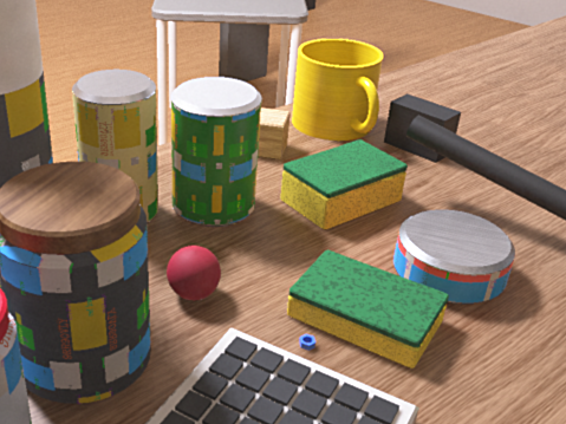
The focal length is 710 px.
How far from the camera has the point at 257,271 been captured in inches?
21.88

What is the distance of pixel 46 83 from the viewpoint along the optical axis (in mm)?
2619

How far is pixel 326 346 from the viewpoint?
1.605 ft

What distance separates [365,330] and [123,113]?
238mm

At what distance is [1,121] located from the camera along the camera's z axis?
0.44 meters

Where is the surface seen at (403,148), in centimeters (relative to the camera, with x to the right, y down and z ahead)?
(12.4, -6.6, 75.3)

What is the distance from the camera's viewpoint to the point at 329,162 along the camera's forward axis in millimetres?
638

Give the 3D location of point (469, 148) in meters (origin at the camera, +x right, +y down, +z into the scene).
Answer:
(0.157, -0.054, 0.622)

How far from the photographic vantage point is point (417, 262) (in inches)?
21.08

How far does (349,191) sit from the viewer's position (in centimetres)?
60.9

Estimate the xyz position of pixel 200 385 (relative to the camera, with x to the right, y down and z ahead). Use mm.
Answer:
(-50, 105, 425)

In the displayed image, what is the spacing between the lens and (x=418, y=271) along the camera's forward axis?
537mm

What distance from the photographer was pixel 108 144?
53.9cm
